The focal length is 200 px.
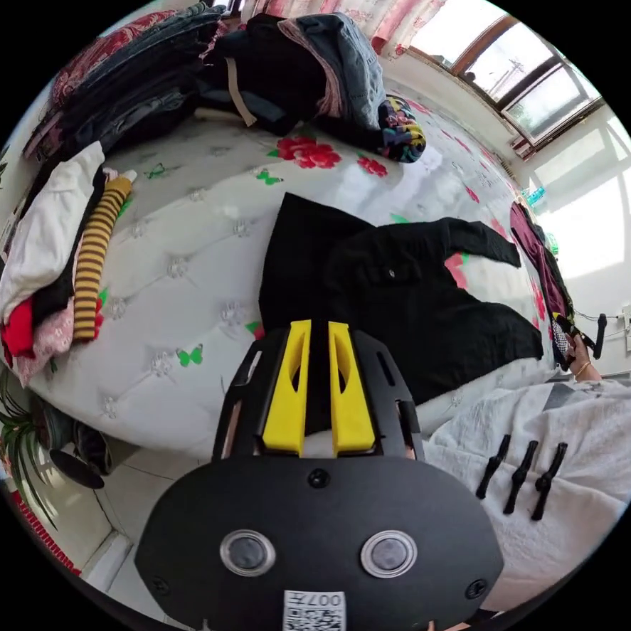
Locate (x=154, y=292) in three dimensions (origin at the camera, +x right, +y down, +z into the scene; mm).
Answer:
(-254, -39, 256)

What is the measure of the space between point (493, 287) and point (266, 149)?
2.348 feet

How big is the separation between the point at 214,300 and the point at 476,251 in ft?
2.138

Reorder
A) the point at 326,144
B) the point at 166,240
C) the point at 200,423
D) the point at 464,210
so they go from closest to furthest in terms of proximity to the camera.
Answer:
1. the point at 200,423
2. the point at 166,240
3. the point at 326,144
4. the point at 464,210

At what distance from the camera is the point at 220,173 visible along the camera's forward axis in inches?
12.94

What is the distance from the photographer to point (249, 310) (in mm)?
287

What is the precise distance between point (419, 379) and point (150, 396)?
1.466 feet

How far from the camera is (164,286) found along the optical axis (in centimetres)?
26.3

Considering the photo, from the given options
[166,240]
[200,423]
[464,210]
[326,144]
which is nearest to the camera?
[200,423]

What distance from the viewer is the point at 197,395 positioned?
0.239 m

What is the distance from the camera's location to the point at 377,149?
435mm

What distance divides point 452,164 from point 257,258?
3.108 ft

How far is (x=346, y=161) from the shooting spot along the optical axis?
416 millimetres

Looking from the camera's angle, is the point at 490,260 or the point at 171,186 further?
the point at 490,260

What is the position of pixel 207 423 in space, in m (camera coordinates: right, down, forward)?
(-0.153, 0.149, 0.232)

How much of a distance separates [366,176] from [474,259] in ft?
1.231

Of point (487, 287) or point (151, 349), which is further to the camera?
point (487, 287)

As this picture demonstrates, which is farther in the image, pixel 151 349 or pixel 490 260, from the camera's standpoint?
pixel 490 260

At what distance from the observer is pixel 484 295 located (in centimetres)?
42.2

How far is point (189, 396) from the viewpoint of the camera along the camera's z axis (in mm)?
235

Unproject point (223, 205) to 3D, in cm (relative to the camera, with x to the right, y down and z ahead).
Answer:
(-16.9, -20.2, 31.5)

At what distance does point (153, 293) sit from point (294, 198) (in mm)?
299

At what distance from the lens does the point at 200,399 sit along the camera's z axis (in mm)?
238
